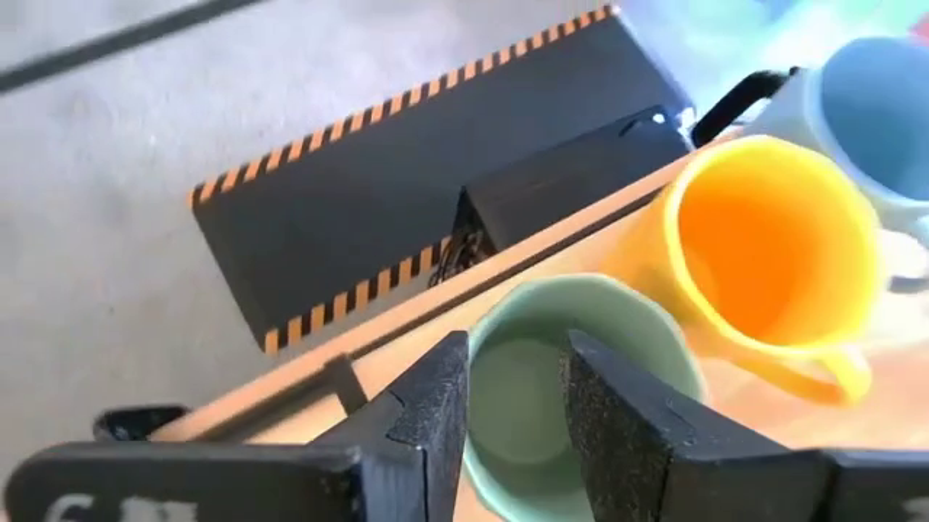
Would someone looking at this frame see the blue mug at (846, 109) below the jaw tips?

No.

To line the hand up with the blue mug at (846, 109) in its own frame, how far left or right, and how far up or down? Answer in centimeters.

Right: 17.6 centimeters and up: 5.0 centimeters.

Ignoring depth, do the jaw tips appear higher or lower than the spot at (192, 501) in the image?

Higher.

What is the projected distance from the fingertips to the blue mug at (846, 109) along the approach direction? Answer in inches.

5.8 inches.

